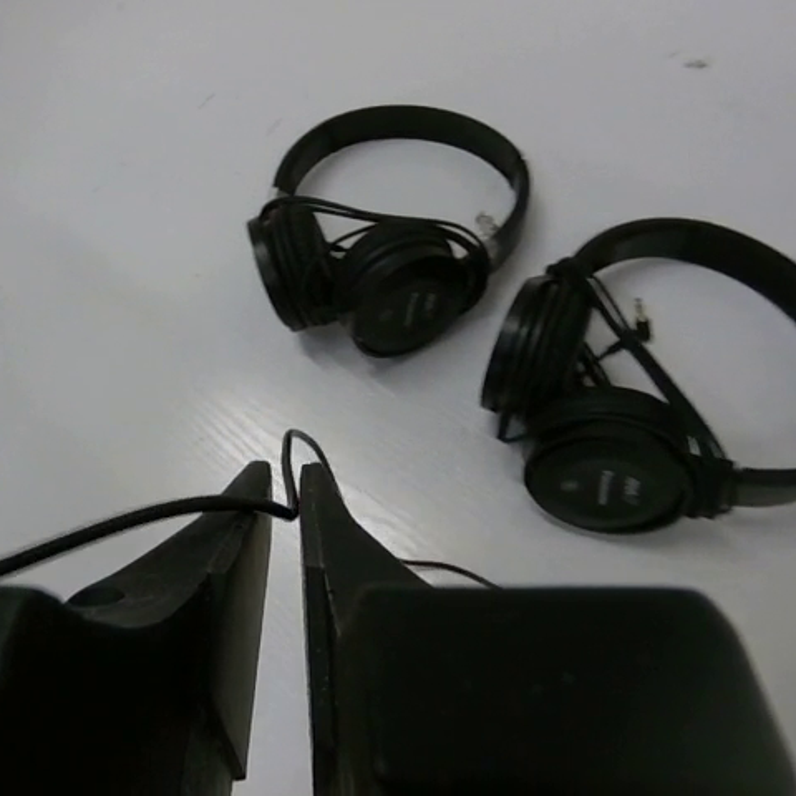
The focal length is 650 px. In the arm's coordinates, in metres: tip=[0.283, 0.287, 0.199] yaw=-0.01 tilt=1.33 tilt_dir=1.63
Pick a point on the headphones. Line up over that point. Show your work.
Headphones: pixel (397, 286)
Spot straight below the gripper: (398, 597)
Gap right in the picture ~ 0.015 m
Gap up in the picture ~ 0.133 m
Picture right, in the arm's axes = (cos(yaw), sin(yaw)) = (cos(-0.01), sin(-0.01)) = (1.000, -0.010)
Picture up, in the arm's axes = (-sin(yaw), cos(yaw)) = (0.010, 1.000)
Move = gap right * picture right + gap up * picture up = 0.015 * (1.000, -0.010) + 0.133 * (0.010, 1.000) = (0.016, 0.133) m
Target = tip + move = (0.283, 0.287) + (0.016, 0.133) = (0.299, 0.420) m
Distance to move = sqrt(0.016**2 + 0.133**2) = 0.134 m
Lined up before the move (within 0.02 m)? 0.134 >= 0.02, so no
